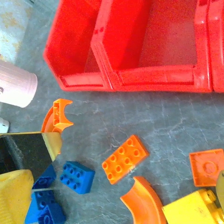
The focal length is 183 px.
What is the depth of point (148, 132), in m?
0.23
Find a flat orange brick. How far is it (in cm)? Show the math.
Pixel: (125, 162)
Opposite edges: (106, 175), (141, 143)
Span in pixels = sqrt((141 - 106)**2 + (175 - 143)**2) = 47 px
Actual span ~ 6.2 cm
Distance = focal length * actual span / span in pixels = 183 * 6.2 / 47 = 24.1 cm
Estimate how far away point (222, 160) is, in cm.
16.8
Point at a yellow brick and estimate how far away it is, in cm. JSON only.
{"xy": [190, 212], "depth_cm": 15.3}
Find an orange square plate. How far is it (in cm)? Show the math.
Pixel: (209, 165)
Opposite edges: (206, 150), (212, 186)
Span in pixels = sqrt((212 - 206)**2 + (186 - 150)**2) = 36 px
Actual span ~ 3.2 cm
Distance = focal length * actual span / span in pixels = 183 * 3.2 / 36 = 16.3 cm
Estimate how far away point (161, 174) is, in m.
0.21
